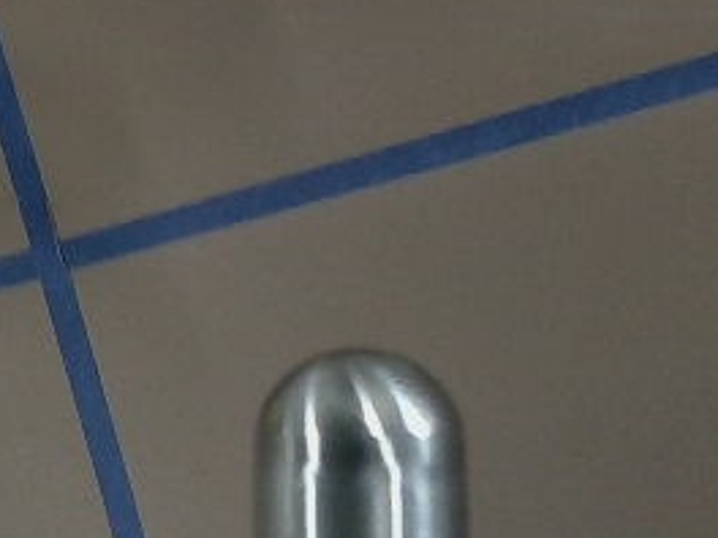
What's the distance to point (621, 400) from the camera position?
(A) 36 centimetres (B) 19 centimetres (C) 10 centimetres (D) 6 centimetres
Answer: (A)
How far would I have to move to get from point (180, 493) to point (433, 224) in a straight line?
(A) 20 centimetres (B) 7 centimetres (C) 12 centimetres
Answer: (C)
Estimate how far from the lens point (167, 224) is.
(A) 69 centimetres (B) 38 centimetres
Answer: (B)
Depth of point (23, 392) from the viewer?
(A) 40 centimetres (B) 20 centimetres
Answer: (A)
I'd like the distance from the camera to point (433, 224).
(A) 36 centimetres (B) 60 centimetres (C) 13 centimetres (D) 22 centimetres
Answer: (A)
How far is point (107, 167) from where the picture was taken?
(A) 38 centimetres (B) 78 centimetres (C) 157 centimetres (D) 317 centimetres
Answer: (A)
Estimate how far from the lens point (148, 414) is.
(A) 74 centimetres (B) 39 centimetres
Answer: (B)
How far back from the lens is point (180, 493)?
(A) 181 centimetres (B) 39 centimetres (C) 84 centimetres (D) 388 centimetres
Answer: (B)
